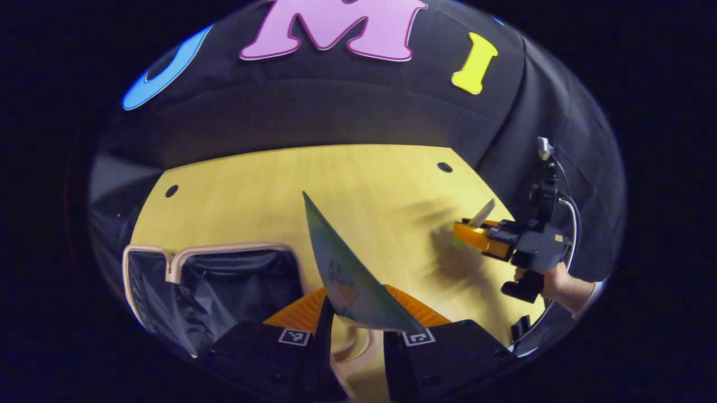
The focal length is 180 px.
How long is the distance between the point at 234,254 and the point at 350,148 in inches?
16.56

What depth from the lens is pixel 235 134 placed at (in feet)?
1.121

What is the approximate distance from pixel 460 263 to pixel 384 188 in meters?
0.254

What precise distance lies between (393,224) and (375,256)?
8.6 centimetres

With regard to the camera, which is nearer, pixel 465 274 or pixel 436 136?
pixel 465 274

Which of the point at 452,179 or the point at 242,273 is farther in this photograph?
the point at 452,179

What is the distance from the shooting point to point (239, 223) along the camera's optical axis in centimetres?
29.4

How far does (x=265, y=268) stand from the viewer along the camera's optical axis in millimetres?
221

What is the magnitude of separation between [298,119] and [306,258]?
1.137 feet

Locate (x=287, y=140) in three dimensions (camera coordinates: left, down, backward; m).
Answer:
(0.184, -0.181, -0.419)

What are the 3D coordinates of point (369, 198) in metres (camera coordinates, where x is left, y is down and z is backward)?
(-0.023, -0.007, -0.385)

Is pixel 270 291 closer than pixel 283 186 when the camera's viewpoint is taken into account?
Yes

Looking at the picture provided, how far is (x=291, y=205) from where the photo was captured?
34.4 cm

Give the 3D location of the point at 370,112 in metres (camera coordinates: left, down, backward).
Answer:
(-0.029, -0.254, -0.399)

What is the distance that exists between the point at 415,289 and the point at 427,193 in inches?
10.44

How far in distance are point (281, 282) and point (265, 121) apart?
38.3cm

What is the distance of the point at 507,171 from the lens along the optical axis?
60.5 cm

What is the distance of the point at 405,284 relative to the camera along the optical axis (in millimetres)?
263

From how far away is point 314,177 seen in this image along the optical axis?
0.405m

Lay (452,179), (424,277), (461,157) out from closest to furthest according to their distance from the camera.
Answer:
(424,277), (452,179), (461,157)

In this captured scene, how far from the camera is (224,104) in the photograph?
0.255 meters

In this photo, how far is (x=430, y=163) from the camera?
52.2 cm

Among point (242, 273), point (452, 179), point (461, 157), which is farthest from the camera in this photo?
point (461, 157)
